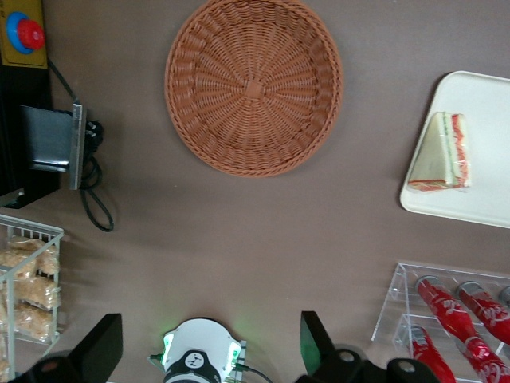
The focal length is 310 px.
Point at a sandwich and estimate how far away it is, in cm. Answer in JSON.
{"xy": [442, 155], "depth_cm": 51.8}
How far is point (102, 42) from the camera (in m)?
0.545
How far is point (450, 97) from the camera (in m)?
0.549
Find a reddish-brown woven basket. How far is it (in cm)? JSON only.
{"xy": [253, 84], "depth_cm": 54.5}
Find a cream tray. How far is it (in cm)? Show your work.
Pixel: (486, 112)
Endpoints: (453, 218), (478, 73)
Span in the image = sqrt((478 - 453)**2 + (218 - 73)**2) = 147 px
True span ~ 27.3 cm
Distance = focal length * true span / span in the image = 310 * 27.3 / 147 = 57.6 cm
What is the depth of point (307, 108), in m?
0.552
